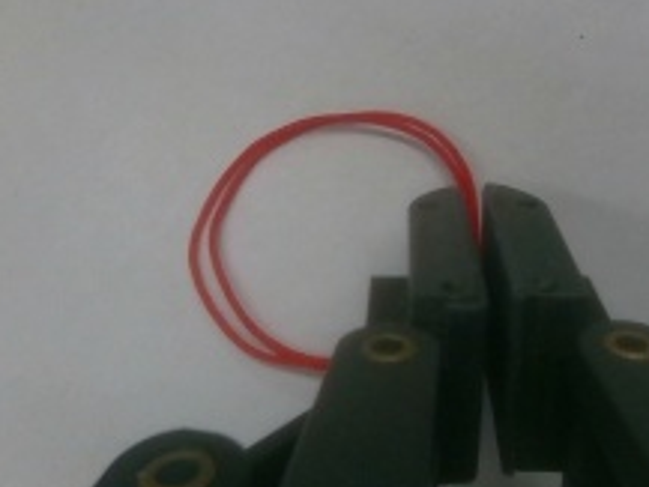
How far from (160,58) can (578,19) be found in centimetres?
8.9

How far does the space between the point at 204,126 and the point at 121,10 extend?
0.123 feet

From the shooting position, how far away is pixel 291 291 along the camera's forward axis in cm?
12.3

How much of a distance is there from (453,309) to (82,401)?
80 millimetres

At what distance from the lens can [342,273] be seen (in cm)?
12.1

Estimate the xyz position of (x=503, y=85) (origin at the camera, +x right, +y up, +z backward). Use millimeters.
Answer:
(35, 31, -123)

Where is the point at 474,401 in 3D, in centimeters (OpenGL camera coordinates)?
(1.8, -1.9, -7.8)

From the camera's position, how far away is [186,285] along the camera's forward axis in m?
0.13

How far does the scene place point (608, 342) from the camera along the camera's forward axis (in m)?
0.07

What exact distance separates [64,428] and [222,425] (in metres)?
0.03

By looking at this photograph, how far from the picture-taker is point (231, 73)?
0.455ft

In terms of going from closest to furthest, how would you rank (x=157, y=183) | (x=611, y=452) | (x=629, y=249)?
(x=611, y=452) < (x=629, y=249) < (x=157, y=183)

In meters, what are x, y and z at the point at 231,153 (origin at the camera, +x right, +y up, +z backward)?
(-0.018, 0.018, -0.133)

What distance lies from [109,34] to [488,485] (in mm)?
121

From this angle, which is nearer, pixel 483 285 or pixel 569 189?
pixel 483 285

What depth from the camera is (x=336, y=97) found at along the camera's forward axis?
0.13 meters

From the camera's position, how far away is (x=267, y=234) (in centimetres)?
12.7

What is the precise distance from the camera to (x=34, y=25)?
0.15 metres

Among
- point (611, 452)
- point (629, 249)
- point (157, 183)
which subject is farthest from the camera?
point (157, 183)

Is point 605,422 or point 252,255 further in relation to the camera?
point 252,255

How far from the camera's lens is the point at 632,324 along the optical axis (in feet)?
0.23

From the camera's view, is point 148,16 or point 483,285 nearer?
point 483,285

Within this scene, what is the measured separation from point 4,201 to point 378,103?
79 millimetres
